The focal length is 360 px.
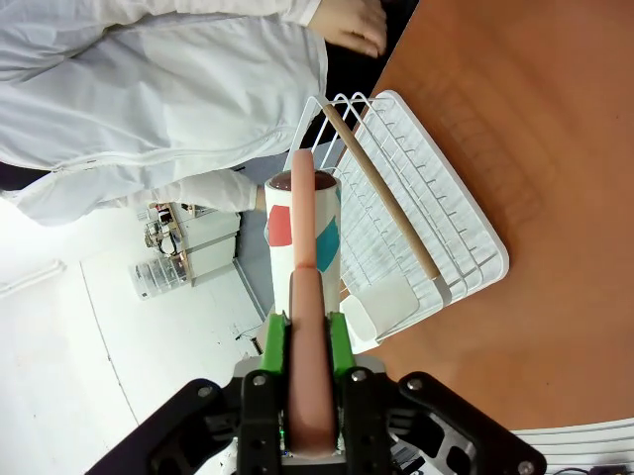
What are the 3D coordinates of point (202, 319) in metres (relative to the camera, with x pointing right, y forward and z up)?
(-1.699, 5.046, -1.105)

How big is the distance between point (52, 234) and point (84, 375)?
6.925ft

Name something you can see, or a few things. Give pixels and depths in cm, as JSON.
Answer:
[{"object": "lint roller", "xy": [304, 233], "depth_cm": 16.8}]

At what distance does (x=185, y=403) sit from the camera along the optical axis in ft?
0.299

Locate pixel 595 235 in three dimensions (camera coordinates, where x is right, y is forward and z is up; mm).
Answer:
(301, 305, 10)

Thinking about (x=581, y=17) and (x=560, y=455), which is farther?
(x=560, y=455)

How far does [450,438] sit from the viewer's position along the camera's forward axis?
0.083 metres

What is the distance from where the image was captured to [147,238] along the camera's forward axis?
15.294ft

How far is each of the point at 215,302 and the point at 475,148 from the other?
17.037 ft

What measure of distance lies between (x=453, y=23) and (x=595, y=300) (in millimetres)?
372

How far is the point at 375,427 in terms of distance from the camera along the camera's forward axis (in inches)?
3.32

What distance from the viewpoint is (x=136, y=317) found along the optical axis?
4748 mm

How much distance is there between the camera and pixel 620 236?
0.907ft

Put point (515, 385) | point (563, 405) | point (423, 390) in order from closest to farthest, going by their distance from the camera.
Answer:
point (423, 390)
point (563, 405)
point (515, 385)

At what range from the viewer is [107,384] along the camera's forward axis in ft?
13.916

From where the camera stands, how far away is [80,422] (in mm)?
3885

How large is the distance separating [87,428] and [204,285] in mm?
2893

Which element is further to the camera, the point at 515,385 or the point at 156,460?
the point at 515,385
